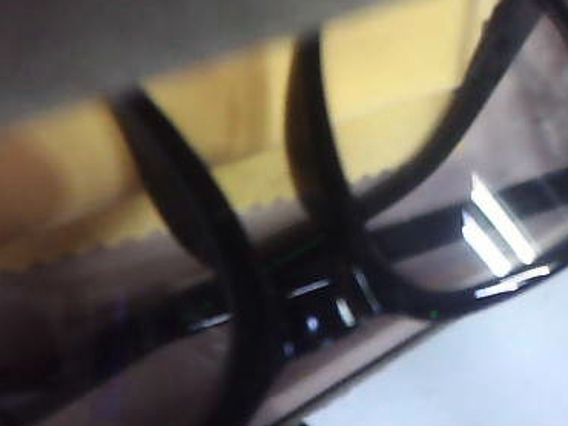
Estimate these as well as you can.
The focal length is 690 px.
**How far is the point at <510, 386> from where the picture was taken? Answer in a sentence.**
It's roughly 13.6 centimetres from the lens.

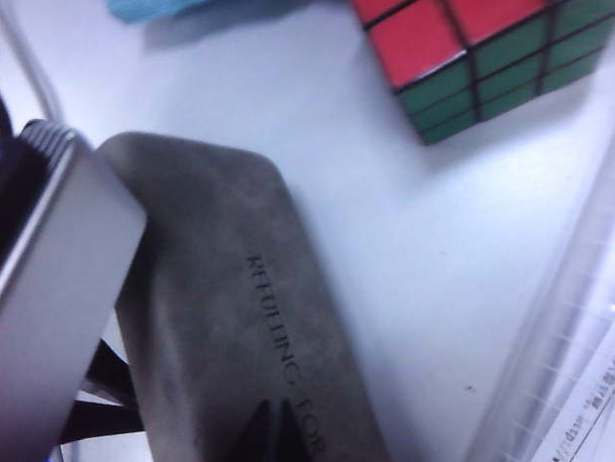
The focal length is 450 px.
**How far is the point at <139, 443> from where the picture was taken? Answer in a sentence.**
It's roughly 20.3 centimetres from the lens.

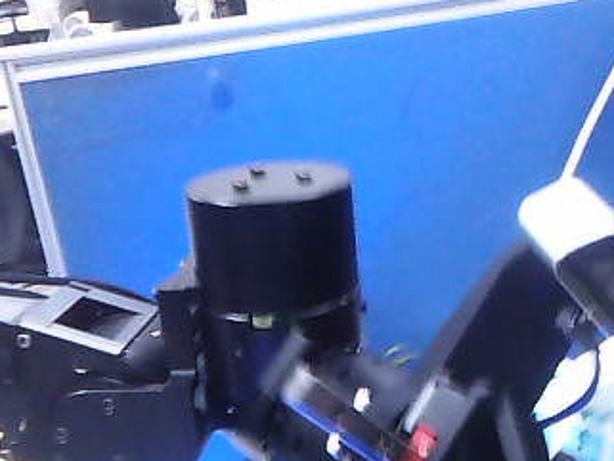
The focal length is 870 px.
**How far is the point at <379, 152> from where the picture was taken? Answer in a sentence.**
It's roughly 63.6 centimetres from the lens.

